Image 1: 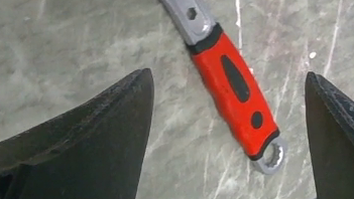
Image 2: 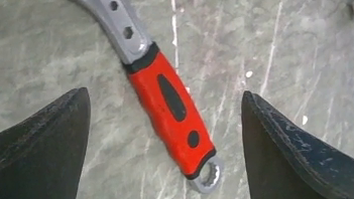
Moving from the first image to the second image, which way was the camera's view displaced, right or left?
right
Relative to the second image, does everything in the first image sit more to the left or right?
right
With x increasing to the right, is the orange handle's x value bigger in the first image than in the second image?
yes
